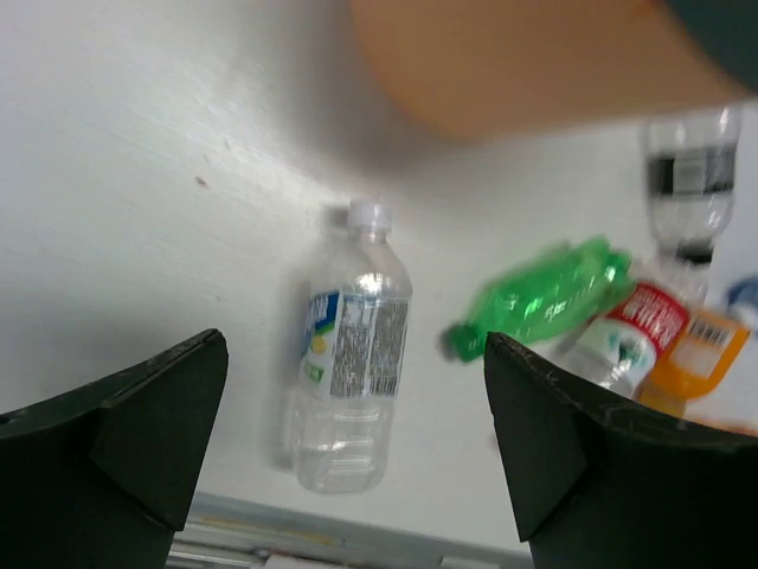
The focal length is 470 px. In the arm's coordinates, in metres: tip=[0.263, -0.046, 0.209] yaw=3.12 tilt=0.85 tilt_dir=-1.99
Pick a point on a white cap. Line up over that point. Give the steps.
White cap: pixel (364, 213)
Spot straight below the gripper: (252, 282)
Offset right in the image ≈ 0.075 m
Offset up in the image ≈ 0.048 m
Image right, in the arm's axes = (cos(yaw), sin(yaw)) = (cos(3.12), sin(3.12)) = (-1.000, 0.022)
Image up, in the arm's axes = (-sin(yaw), cos(yaw)) = (-0.022, -1.000)
Move = offset right × image right + offset up × image up = 0.075 × (-1.000, 0.022) + 0.048 × (-0.022, -1.000) = (-0.076, -0.046) m
Goal = tip + move = (0.263, -0.046) + (-0.076, -0.046) = (0.187, -0.092) m
Length of the move = √((-0.076)² + (-0.046)²) = 0.089 m
Lined up before moving (within 0.02 m)? 0.089 ≥ 0.02, so no
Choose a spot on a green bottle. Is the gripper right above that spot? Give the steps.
Green bottle: pixel (551, 295)
Spot straight below the gripper: (252, 282)
Offset right in the image ≈ 0.226 m
Offset up in the image ≈ -0.015 m
Image right, in the arm's axes = (cos(yaw), sin(yaw)) = (cos(3.12), sin(3.12)) = (-1.000, 0.022)
Image up, in the arm's axes = (-sin(yaw), cos(yaw)) = (-0.022, -1.000)
Move = offset right × image right + offset up × image up = 0.226 × (-1.000, 0.022) + (-0.015) × (-0.022, -1.000) = (-0.226, 0.020) m
Goal = tip + move = (0.263, -0.046) + (-0.226, 0.020) = (0.037, -0.026) m
Length of the move = √((-0.226)² + 0.020²) = 0.227 m
Lined up (within 0.02 m)? 0.227 ≥ 0.02, so no
